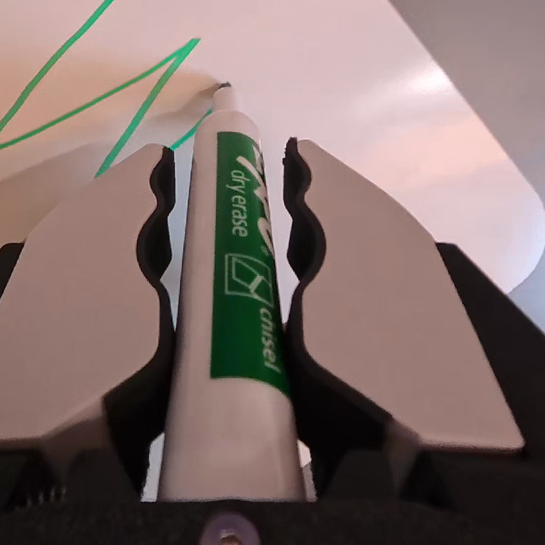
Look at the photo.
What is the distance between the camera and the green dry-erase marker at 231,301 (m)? 0.081 m.
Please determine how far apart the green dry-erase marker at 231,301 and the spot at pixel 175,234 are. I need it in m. 0.087 m.
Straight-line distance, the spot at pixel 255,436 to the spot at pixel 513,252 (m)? 0.145 m.
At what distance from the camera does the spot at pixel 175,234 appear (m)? 0.163 m.
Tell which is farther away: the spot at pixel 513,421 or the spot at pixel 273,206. The spot at pixel 273,206.
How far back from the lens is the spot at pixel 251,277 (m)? 0.086 m.
